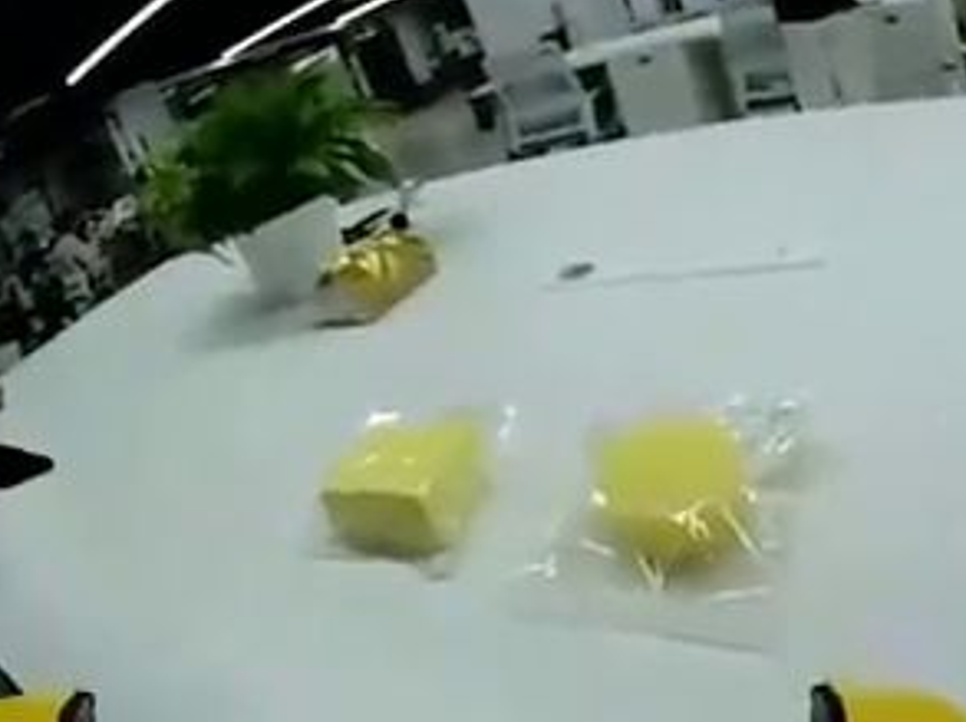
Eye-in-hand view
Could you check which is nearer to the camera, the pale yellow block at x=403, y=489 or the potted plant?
the pale yellow block

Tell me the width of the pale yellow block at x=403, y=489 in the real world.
10.0 cm

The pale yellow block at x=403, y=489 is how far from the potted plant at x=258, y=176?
64.0 cm

